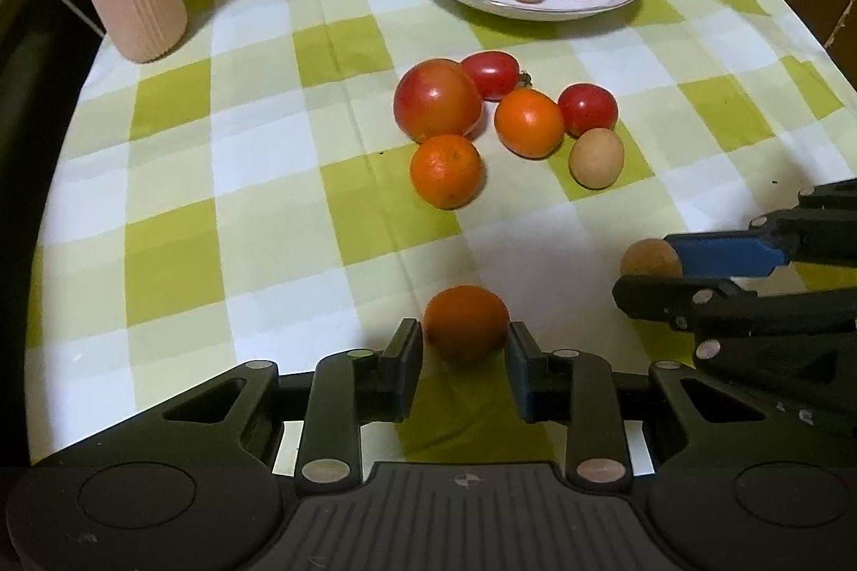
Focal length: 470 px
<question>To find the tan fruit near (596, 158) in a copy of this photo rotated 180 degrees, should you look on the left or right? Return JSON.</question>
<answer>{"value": "left"}</answer>
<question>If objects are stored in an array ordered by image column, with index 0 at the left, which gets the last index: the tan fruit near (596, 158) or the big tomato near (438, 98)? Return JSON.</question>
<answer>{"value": "the tan fruit"}</answer>
